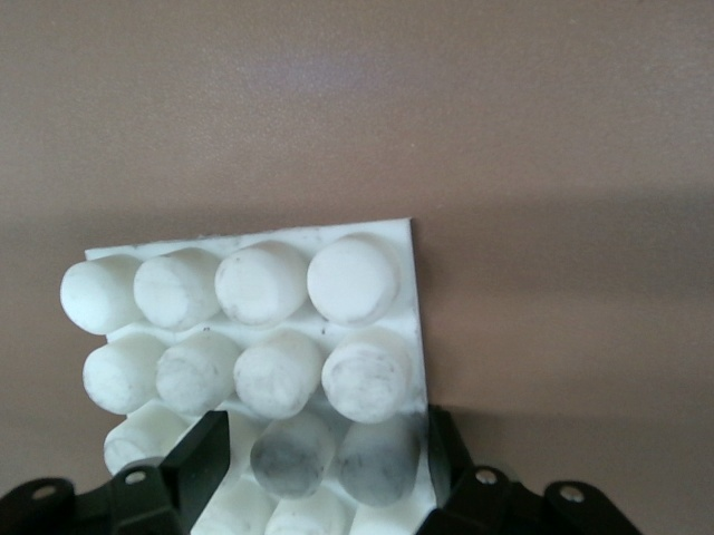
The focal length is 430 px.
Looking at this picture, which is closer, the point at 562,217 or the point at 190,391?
the point at 562,217

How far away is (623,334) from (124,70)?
187mm

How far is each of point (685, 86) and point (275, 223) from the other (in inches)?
4.94

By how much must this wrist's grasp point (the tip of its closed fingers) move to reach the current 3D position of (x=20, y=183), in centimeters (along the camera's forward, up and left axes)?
(0.8, 9.4, 12.6)

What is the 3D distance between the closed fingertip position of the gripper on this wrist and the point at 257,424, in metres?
0.029

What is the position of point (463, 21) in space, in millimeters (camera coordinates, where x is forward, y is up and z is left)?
(121, 70, -29)

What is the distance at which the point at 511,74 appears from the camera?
0.122 m

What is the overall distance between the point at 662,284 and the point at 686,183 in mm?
29

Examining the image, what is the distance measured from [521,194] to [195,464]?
12.5 cm

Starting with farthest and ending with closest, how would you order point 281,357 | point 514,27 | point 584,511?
1. point 281,357
2. point 514,27
3. point 584,511

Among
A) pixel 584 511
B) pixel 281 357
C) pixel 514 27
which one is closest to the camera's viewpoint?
pixel 584 511

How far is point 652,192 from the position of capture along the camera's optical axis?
0.394 feet

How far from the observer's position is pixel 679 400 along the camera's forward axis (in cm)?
13.2

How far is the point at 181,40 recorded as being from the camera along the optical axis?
0.143 metres

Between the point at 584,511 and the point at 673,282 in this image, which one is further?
the point at 673,282

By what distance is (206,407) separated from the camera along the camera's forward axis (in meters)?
0.151

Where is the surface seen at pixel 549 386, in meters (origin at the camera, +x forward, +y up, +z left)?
(0.140, -0.038, -0.062)

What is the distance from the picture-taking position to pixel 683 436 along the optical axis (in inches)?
5.27

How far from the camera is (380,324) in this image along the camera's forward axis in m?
0.143

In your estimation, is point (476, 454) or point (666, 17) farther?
point (476, 454)

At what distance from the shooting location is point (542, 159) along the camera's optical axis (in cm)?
12.5

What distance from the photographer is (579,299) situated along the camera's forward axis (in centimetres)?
13.2

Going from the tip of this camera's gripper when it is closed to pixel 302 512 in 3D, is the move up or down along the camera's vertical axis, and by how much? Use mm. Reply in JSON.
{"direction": "down", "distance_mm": 28}

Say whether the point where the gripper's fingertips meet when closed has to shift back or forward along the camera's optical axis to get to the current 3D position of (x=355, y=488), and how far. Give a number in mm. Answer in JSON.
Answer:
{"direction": "back", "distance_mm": 23}

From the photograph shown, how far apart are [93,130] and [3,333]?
10.8 centimetres

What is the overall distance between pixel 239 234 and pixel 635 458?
15.2cm

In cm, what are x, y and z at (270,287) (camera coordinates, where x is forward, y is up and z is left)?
(13.2, -0.5, 2.7)
